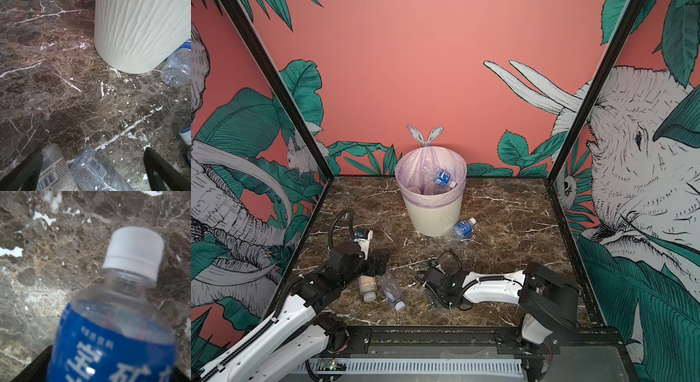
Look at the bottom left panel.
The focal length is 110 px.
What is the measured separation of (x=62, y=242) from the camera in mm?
98

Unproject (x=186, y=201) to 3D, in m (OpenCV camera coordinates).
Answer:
(0.078, -0.068, 0.090)

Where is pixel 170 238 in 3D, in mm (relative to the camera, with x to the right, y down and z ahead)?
(67, -40, 92)

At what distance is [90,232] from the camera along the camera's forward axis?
0.316 feet

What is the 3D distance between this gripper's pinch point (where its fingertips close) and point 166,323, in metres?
0.065

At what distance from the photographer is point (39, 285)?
0.101 meters

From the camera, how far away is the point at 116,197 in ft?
0.308

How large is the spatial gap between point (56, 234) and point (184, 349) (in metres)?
0.153

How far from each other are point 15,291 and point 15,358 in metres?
0.060

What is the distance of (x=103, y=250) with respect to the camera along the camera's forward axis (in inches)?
3.78

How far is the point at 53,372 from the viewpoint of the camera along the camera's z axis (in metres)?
0.057

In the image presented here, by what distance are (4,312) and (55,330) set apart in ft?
0.162

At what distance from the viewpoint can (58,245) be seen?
9.8 cm

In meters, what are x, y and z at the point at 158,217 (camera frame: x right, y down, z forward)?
(0.055, -0.056, 0.092)

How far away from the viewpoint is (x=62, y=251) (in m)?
0.098

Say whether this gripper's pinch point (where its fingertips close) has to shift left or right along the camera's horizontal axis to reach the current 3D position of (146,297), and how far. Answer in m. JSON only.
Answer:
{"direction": "right", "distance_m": 0.042}

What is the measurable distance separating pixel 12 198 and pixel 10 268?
0.057 m

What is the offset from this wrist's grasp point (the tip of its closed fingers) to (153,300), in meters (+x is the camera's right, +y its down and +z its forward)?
(0.050, -0.041, 0.002)

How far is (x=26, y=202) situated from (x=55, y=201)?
1.01 inches

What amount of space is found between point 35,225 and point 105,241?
0.063 meters

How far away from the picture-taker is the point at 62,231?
0.098m
